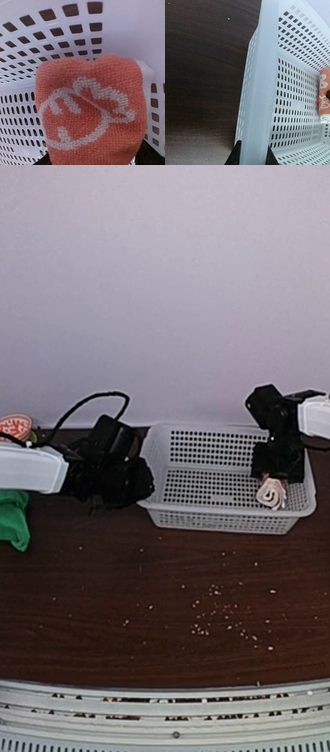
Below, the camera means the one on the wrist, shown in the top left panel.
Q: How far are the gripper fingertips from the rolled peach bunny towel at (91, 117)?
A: 5.1 centimeters.
